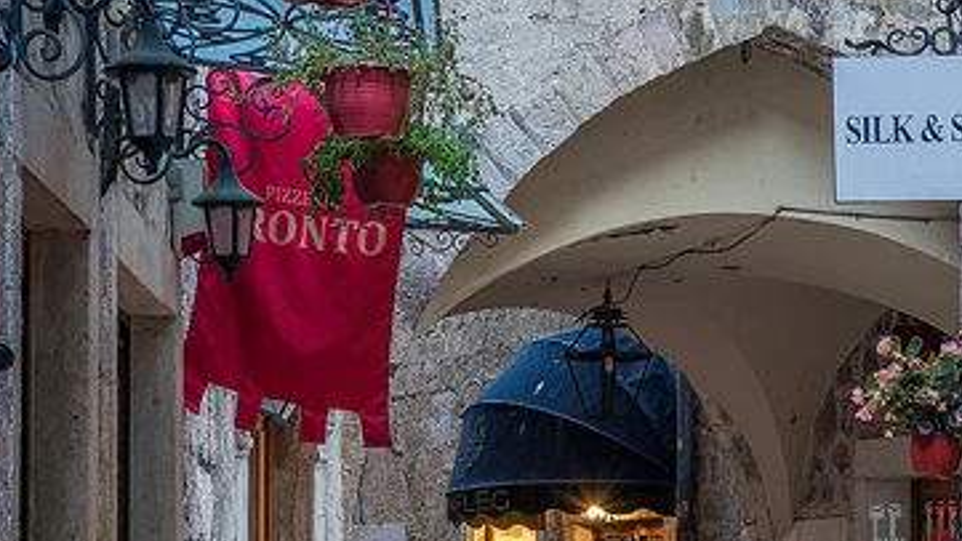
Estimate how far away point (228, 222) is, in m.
8.500
